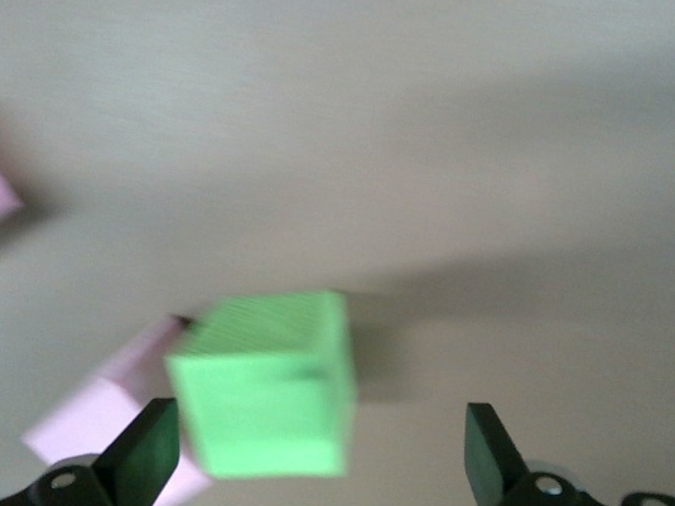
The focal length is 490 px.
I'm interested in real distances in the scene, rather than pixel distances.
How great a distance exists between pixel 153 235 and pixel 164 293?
0.031m

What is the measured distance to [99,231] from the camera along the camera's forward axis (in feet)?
0.818

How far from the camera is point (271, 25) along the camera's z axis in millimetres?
208

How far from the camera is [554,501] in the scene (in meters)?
0.099

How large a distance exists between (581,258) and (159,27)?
8.54 inches

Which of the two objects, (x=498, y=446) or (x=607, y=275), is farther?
(x=607, y=275)

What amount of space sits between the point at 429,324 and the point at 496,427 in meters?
0.113

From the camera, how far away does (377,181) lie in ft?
0.734

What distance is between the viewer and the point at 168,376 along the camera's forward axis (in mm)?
232

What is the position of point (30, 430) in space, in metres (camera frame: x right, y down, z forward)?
(-0.183, 0.106, 0.298)

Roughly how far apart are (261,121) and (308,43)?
40 mm

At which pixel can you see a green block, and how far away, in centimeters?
(268, 403), 19.5 centimeters

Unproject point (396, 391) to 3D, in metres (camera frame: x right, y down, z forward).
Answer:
(0.031, 0.073, 0.258)

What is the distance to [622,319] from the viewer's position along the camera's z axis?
0.231 metres

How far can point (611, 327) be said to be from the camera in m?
0.233

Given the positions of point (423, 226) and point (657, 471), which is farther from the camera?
point (657, 471)

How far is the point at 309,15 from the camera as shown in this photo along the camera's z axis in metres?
0.205

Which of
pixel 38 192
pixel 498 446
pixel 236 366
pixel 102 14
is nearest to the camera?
pixel 498 446
